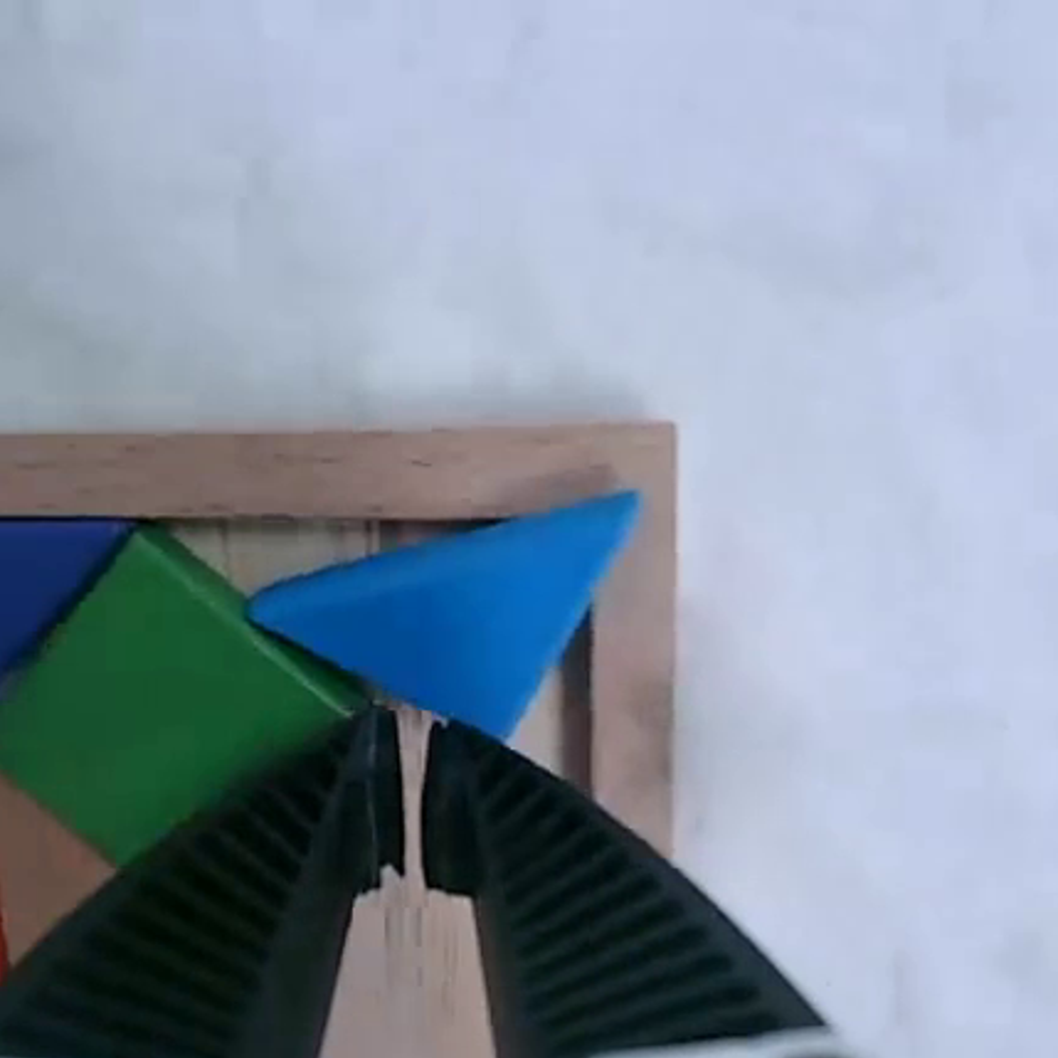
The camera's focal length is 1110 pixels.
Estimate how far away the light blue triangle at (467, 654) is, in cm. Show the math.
Physical size ≈ 2.3 cm
Edges: (438, 535), (487, 734)
Size in the image = sqrt((487 - 438)^2 + (734 - 535)^2) = 205 px
Depth = focal length * physical size / size in the image = 1110 * 2.3 / 205 = 12.5 cm
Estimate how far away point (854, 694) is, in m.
0.14
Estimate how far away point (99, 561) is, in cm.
13.0
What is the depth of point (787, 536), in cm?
13.1
